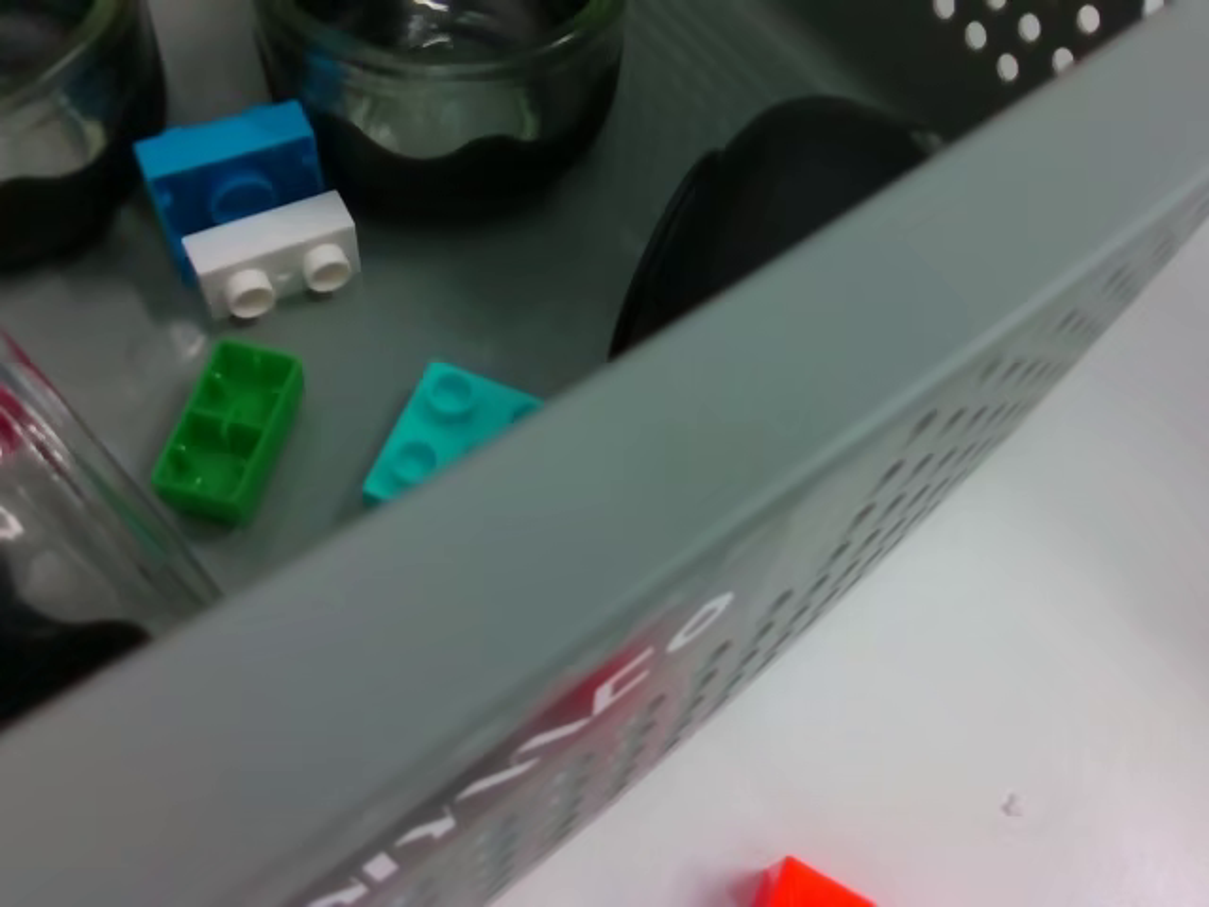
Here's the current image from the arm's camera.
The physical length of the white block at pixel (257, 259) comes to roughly 31 millimeters.
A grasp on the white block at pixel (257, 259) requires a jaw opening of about 17 millimeters.
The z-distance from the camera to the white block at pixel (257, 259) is 223 millimeters.
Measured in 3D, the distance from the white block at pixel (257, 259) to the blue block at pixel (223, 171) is 17 millimeters.
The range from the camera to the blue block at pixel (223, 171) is 218 millimeters.
